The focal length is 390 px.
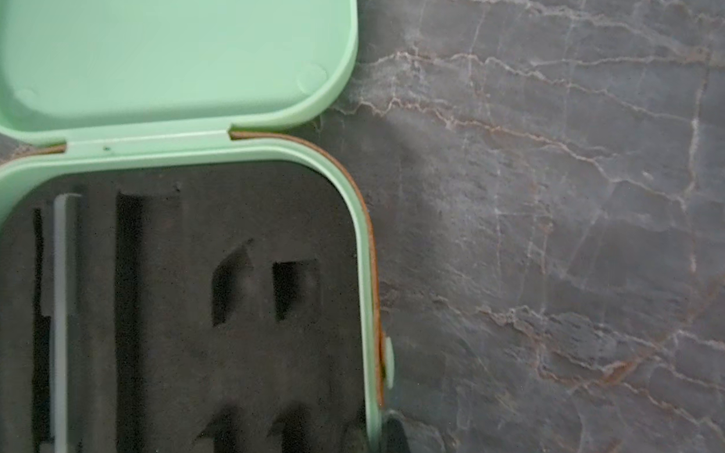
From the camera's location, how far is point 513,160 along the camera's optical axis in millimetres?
113

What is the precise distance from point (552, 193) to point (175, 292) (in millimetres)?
106

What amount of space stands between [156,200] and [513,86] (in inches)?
4.06

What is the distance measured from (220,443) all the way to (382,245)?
2.49 inches

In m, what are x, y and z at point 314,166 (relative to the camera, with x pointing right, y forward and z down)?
(-0.012, 0.096, -0.014)

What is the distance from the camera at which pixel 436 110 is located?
0.384 feet

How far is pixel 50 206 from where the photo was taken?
102mm

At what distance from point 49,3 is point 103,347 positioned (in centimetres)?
9.3

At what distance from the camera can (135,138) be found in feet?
0.326

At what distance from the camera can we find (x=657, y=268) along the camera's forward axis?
10.6 centimetres

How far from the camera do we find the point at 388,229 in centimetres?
11.6

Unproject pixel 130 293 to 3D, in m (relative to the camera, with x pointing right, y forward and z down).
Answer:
(-0.059, 0.102, 0.016)

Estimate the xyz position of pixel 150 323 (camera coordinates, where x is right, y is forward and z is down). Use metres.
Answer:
(-0.054, 0.102, 0.023)

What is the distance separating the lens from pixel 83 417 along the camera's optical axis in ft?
0.326

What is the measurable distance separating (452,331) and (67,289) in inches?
3.99

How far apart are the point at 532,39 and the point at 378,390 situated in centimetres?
10.2

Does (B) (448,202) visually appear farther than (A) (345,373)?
Yes

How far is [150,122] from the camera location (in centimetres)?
10.0

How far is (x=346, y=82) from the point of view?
0.120 m
